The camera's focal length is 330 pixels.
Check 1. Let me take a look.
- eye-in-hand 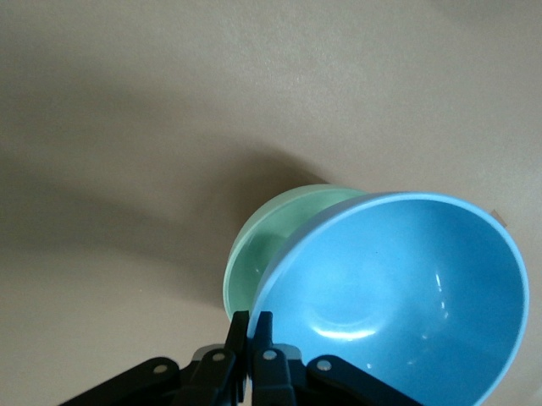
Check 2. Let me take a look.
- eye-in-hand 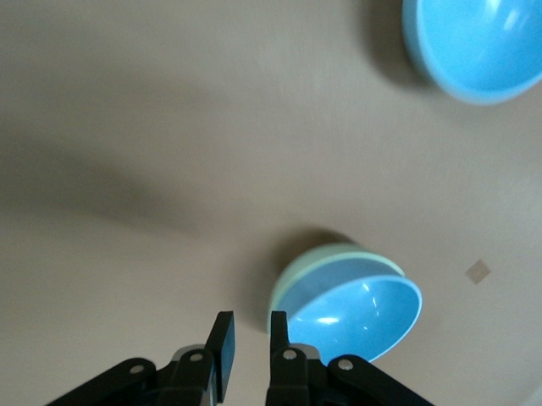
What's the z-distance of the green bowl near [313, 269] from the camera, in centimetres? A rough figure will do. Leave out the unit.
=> 28
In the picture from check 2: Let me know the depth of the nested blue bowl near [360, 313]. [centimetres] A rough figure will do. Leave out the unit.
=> 34
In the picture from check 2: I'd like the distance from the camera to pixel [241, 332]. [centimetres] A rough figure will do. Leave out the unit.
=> 35
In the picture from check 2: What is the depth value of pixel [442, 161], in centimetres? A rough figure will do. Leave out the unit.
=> 31
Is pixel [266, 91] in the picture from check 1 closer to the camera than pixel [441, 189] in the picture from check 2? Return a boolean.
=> true
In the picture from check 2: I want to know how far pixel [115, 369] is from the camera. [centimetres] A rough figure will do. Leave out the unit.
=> 11
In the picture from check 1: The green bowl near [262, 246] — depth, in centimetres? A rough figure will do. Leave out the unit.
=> 22
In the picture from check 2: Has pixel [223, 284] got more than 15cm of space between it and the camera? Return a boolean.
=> true
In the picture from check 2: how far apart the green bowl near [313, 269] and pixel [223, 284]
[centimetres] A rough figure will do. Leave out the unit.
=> 10
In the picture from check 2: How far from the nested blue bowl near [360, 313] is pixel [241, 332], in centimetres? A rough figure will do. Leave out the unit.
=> 13
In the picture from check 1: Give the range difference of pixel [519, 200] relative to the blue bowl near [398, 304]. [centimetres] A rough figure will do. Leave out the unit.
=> 13
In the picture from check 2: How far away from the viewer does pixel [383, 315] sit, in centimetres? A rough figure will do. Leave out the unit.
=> 33
